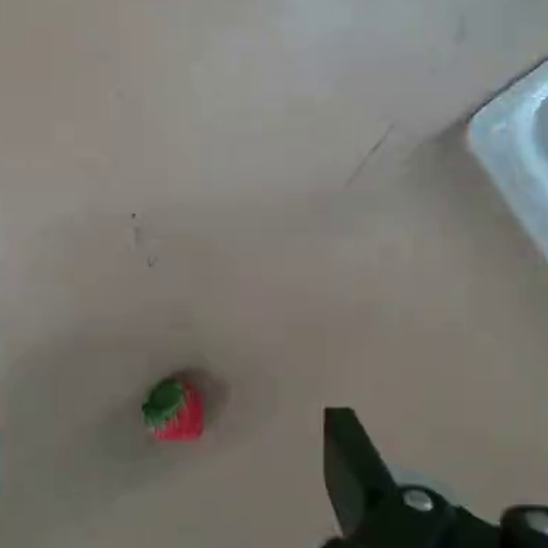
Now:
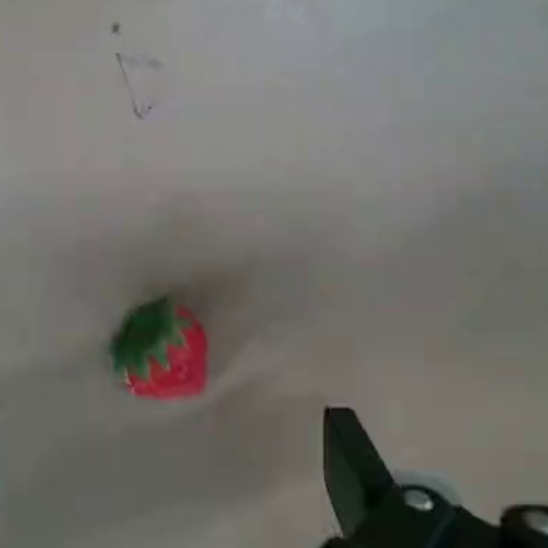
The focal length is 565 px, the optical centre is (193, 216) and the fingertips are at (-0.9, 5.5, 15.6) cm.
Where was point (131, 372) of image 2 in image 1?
[154, 425]
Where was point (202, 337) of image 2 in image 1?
[198, 403]
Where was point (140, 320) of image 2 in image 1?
[159, 392]
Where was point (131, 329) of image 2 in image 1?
[153, 398]
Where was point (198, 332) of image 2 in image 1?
[195, 398]
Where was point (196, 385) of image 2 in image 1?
[197, 436]
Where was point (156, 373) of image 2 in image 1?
[169, 425]
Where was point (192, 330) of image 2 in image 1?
[191, 397]
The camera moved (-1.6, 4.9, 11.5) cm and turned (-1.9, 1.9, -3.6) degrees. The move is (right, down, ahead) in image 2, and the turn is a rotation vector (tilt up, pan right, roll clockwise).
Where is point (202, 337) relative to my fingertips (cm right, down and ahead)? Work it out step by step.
In image 1: (198, 403)
Lens distortion: small
Without the rotation = (198, 403) rotated by (1.9, -1.9, 3.6) degrees = (168, 382)
Disparity in y = 382 − 337 = 45 px
Pixels from centre = 382 − 216 = 166 px
Depth = (focal length × move down − pixels from centre × move ahead) / disparity = (565 × 4.9 − 166 × 11.5) / 45 = (2768.5 − 1909) / 45 = 859.5 / 45 = 19.1 cm
Right of the camera = (x − centre x) × depth / focal length = (202 − 193) × 19.1 / 565 = 0.3 cm
Down from the camera = (y − centre y) × depth / focal length = (337 − 216) × 19.1 / 565 = 4.1 cm
Offset = (right, down, depth) − fingertips = (0.3, 4.1, 19.1) − (-0.9, 5.5, 15.6) = (1.2, -1.4, 3.5) cm
Would the fingertips close on that exact spot? no
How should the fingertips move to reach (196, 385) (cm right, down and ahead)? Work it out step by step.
In image 1: (197, 436)
Lens distortion: small
Without the rotation = (197, 436) rotated by (1.9, -1.9, 3.6) degrees = (165, 414)
Disparity in x = 165 − 196 = -31 px
Pixels from centre = 165 − 193 = -28 px
Depth = (focal length × move right − pixels from centre × move ahead) / disparity = (565 × (-1.6) − (-28) × 11.5) / (-31) = (-904 − (-322)) / (-31) = -582 / (-31) = 18.8 cm
Right of the camera = (x − centre x) × depth / focal length = (196 − 193) × 18.8 / 565 = 0.1 cm
Down from the camera = (y − centre y) × depth / focal length = (385 − 216) × 18.8 / 565 = 5.6 cm
Offset = (right, down, depth) − fingertips = (0.1, 5.6, 18.8) − (-0.9, 5.5, 15.6) = (1.0, 0.1, 3.2) cm
Would the fingertips close on that exact spot? no
